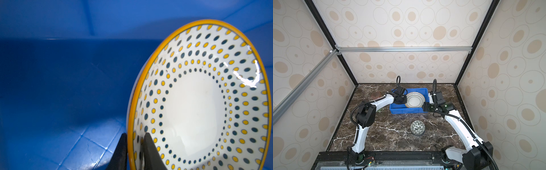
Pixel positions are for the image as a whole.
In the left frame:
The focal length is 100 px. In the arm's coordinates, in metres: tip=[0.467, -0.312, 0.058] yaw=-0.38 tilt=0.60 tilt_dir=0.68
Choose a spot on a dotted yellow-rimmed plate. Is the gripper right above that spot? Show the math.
Dotted yellow-rimmed plate: pixel (195, 110)
Spot straight below the gripper: (134, 140)
Gap right in the picture ~ 0.092 m
Gap up in the picture ~ 0.020 m
Picture right, in the arm's axes = (cos(yaw), sin(yaw)) = (cos(-0.38), sin(-0.38)) = (0.929, -0.371)
Picture up, in the arm's axes = (-sin(yaw), cos(yaw)) = (0.371, 0.929)
Move = gap right * picture right + gap up * picture up = 0.092 * (0.929, -0.371) + 0.020 * (0.371, 0.929) = (0.093, -0.016) m
New position = tip + move = (0.467, -0.312) + (0.093, -0.016) = (0.560, -0.328) m
Distance to move = sqrt(0.093**2 + (-0.016)**2) = 0.094 m
Lined up (within 0.02 m)? 0.094 >= 0.02, so no
